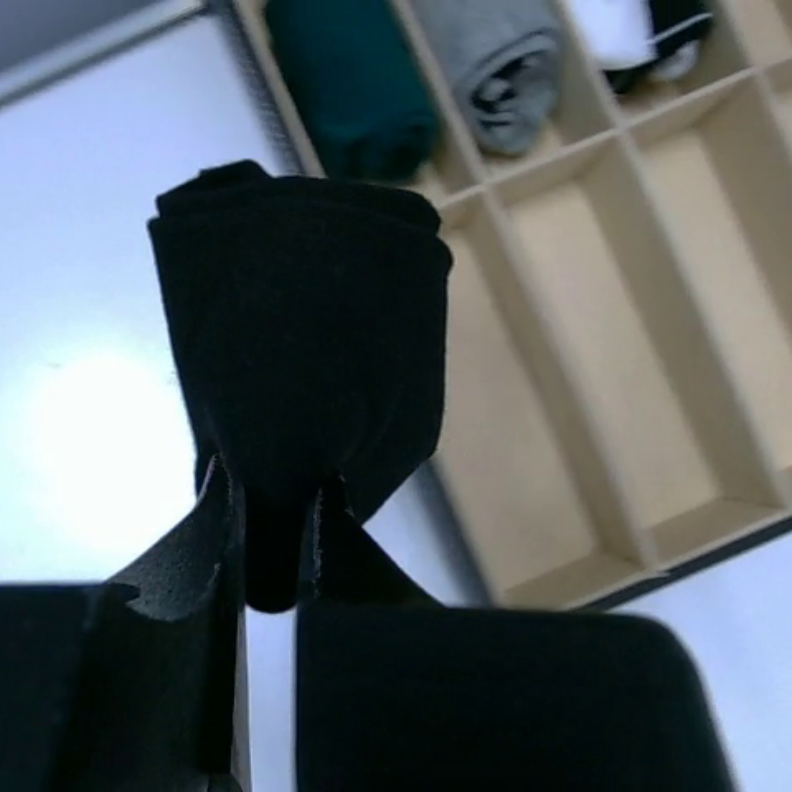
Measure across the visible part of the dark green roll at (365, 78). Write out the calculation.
Actual span ≈ 4.8 cm
Opposite edges: (297, 108), (412, 58)
Span in the image = √((412 − 297)² + (108 − 58)²) = 125 px
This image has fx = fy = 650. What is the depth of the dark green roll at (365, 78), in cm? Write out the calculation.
Depth = focal length × actual span / span in the image = 650 × 4.8 / 125 = 25.0 cm
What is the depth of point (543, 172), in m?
0.264
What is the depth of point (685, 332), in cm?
26.6
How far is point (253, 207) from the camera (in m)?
0.128
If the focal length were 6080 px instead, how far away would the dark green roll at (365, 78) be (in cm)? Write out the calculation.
Depth = focal length × actual span / span in the image = 6080 × 4.8 / 125 = 233.5 cm
